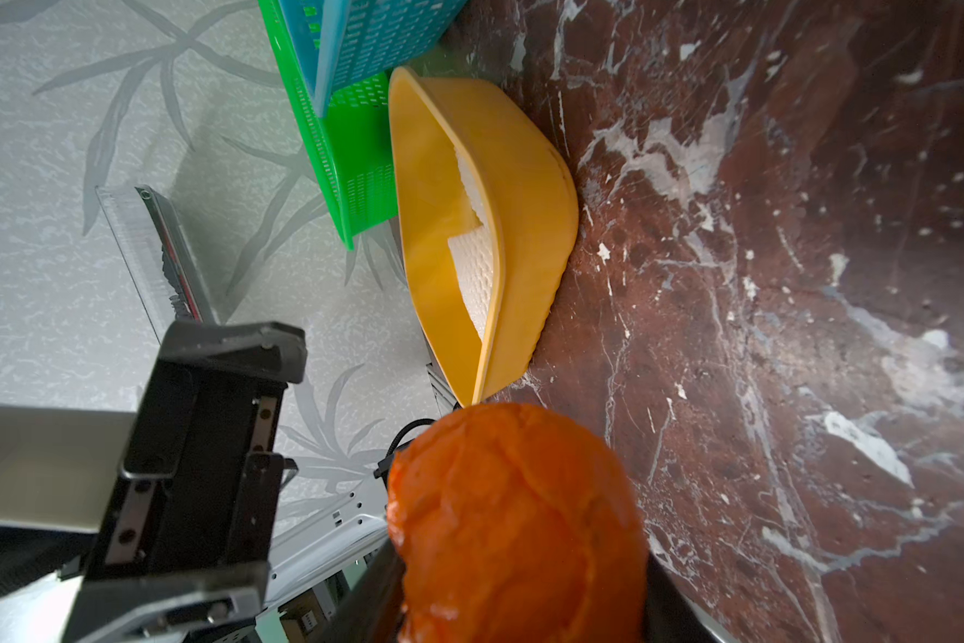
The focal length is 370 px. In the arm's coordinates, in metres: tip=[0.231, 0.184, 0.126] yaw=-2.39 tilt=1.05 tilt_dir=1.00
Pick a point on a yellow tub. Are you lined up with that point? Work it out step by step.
Yellow tub: pixel (444, 112)
Spot straight below the gripper: (781, 353)
Gap right in the image: about -0.161 m
Gap up in the image: about 0.058 m
Image right, in the arm's axes = (cos(yaw), sin(yaw)) = (cos(-2.39), sin(-2.39)) = (-0.731, -0.683)
Image up, in the arm's axes = (-sin(yaw), cos(yaw)) = (0.683, -0.731)
Move = gap right * image right + gap up * image up = -0.161 * (-0.731, -0.683) + 0.058 * (0.683, -0.731) = (0.157, 0.068) m
New position = tip + move = (0.231, 0.184) + (0.157, 0.068) = (0.388, 0.252) m
Length of the move = sqrt(0.157^2 + 0.068^2) = 0.171 m
Lined up (within 0.02 m)? 0.171 >= 0.02, so no
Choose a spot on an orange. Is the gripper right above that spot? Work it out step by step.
Orange: pixel (517, 523)
Spot straight below the gripper: (781, 353)
Gap right in the image: about 0.012 m, ignoring height (the point only appears left of the landing spot because of the viewpoint)
Gap up in the image: about 0.033 m, ignoring height (the point only appears below the landing spot because of the viewpoint)
Image right, in the arm's axes = (cos(yaw), sin(yaw)) = (cos(-2.39), sin(-2.39)) = (-0.731, -0.683)
Image up, in the arm's axes = (-sin(yaw), cos(yaw)) = (0.683, -0.731)
Move = gap right * image right + gap up * image up = 0.012 * (-0.731, -0.683) + 0.033 * (0.683, -0.731) = (0.014, -0.032) m
New position = tip + move = (0.231, 0.184) + (0.014, -0.032) = (0.245, 0.152) m
Length of the move = sqrt(0.014^2 + (-0.032)^2) = 0.035 m
Lined up (within 0.02 m)? 0.035 >= 0.02, so no
